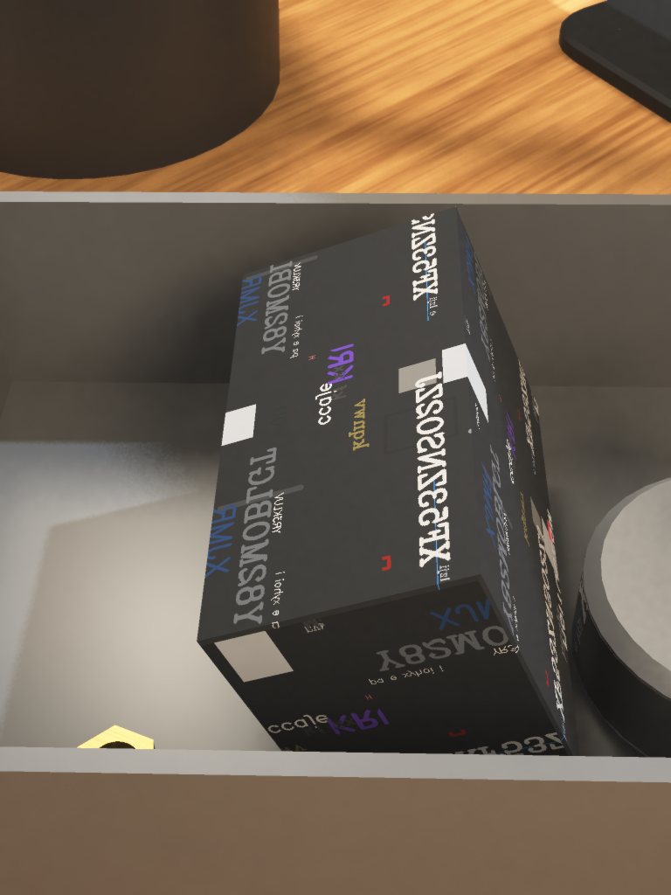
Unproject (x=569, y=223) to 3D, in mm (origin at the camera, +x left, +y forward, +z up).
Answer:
(-70, 395, 67)

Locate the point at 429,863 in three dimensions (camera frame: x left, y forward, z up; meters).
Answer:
(-0.020, 0.276, -0.087)

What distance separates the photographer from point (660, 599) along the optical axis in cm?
33.1

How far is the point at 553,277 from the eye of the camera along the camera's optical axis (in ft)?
1.34

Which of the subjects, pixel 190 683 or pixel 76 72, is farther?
pixel 76 72

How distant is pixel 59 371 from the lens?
1.451 feet

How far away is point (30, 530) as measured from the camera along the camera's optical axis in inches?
15.64

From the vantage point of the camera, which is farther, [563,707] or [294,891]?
[563,707]

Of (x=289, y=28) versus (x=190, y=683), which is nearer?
(x=190, y=683)

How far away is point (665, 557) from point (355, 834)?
12.0cm

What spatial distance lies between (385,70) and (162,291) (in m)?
0.23

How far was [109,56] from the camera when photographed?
19.81 inches

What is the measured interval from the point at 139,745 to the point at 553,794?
0.389 feet

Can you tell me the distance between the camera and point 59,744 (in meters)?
0.34

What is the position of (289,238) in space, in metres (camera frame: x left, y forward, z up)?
(0.014, 0.402, 0.064)

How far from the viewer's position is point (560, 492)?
15.98 inches

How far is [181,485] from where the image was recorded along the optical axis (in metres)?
0.41

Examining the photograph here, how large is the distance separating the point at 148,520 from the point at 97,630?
43mm

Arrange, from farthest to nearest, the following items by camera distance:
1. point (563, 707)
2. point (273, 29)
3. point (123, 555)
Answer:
1. point (273, 29)
2. point (123, 555)
3. point (563, 707)

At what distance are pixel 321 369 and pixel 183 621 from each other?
0.09m

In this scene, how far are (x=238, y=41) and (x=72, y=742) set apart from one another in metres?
0.31

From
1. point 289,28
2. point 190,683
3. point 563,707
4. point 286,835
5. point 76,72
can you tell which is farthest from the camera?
point 289,28

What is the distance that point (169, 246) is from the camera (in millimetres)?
405
